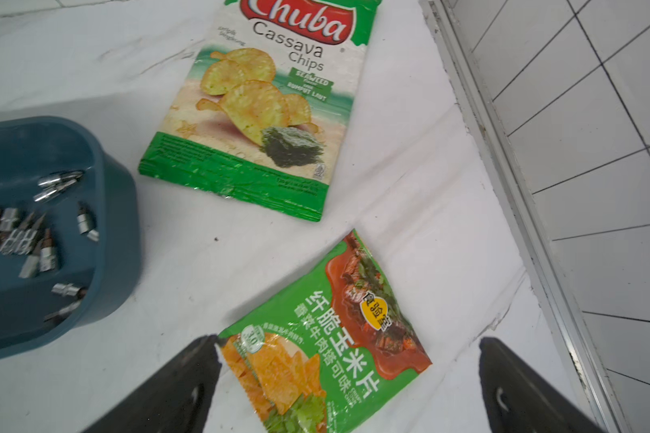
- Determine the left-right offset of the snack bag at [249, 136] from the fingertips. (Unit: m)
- I'd say 0.107 m to the left.
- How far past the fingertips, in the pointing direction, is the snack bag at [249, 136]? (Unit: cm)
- Still 21.5 cm.
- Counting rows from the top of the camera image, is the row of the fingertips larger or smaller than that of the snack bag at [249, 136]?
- The row number is larger for the fingertips.
